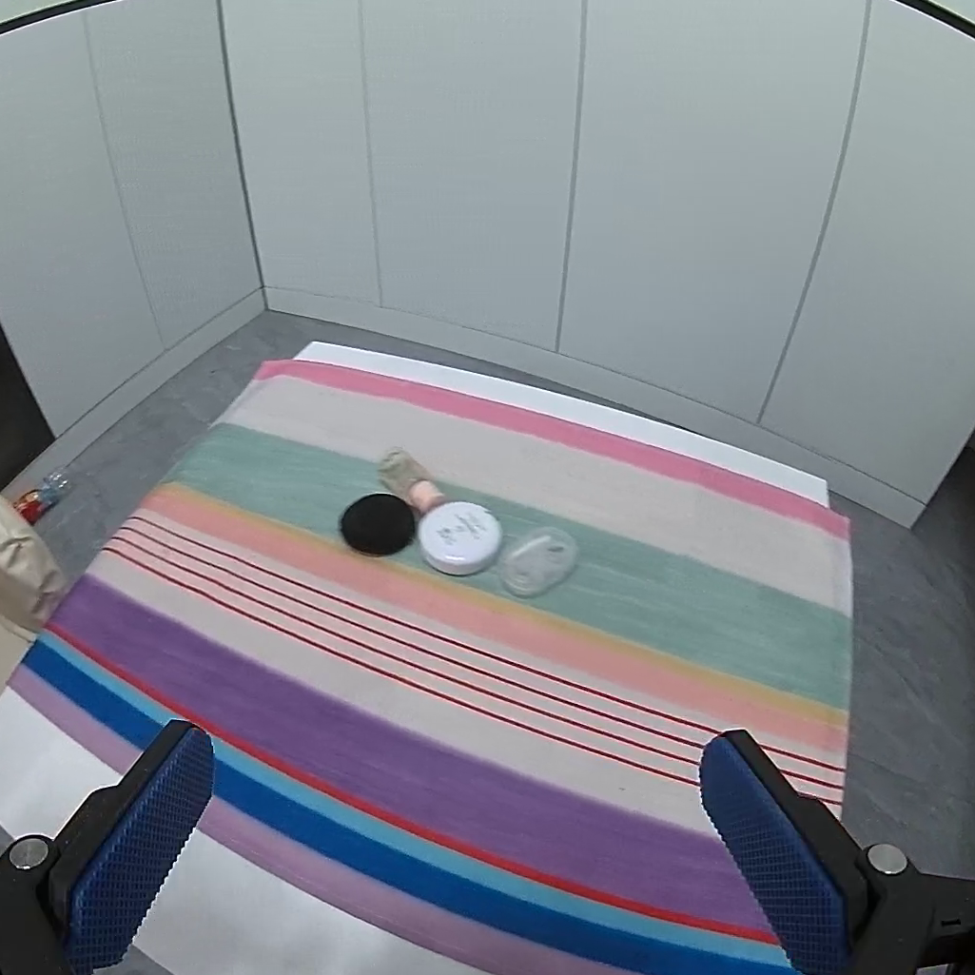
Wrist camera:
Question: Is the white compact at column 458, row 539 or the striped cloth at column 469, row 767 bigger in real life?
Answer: The striped cloth

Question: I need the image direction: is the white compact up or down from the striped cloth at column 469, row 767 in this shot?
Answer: Up

